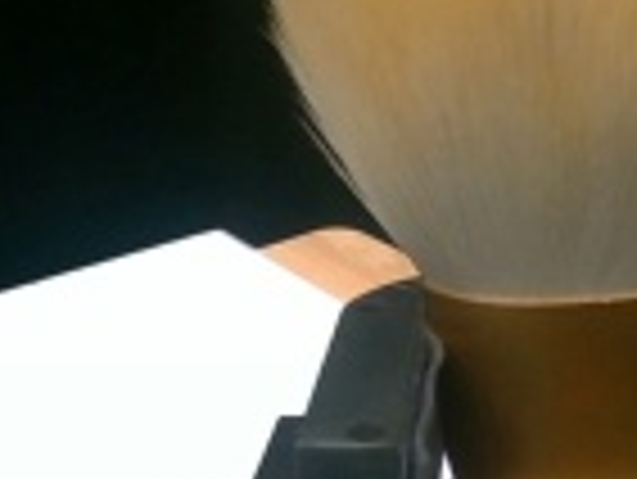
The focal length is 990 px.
### Depth reading at pixel (237, 404)? [m]
roughly 0.490 metres

### What distance separates pixel (232, 42) from the camera? [m]
roughly 1.375 metres

### Pixel (246, 427) vs pixel (571, 92): is the first one farther from the camera? Yes or no?
yes

